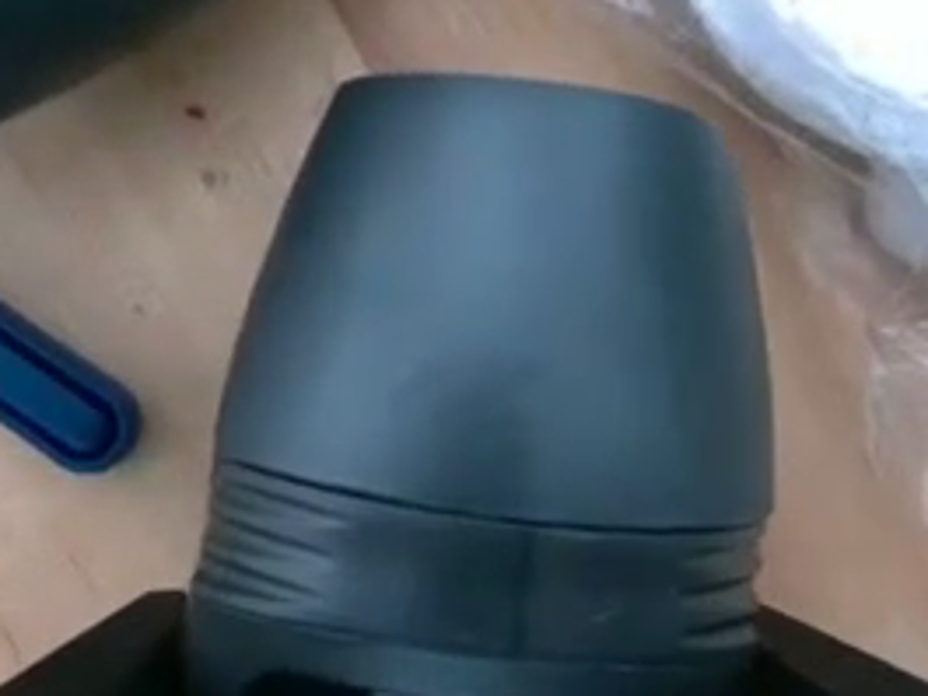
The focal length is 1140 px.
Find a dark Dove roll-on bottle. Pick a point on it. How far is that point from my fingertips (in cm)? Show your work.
Where the fingertips would meet: pixel (447, 652), depth ≈ 11.0 cm
Dark Dove roll-on bottle: pixel (467, 620), depth ≈ 8.0 cm
Forward = object depth − fingertip depth = 8.0 − 11.0 = -3.0 cm
Right of the fingertips ≈ -0.1 cm
Down from the fingertips ≈ -0.7 cm
Straight-line distance = √(forward² + right² + down²) = √((-3.0)² + (-0.1)² + (-0.7)²) = 3.1 cm
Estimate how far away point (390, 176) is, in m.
0.083
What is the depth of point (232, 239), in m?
0.118
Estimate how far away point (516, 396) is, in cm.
7.9
